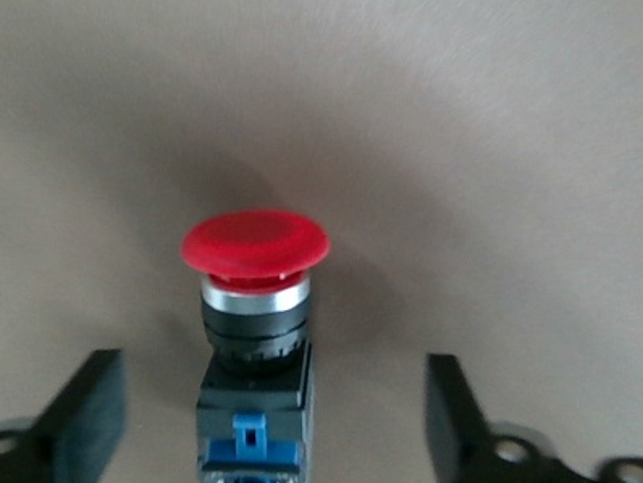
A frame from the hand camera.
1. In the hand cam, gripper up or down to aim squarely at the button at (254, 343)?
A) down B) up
B)
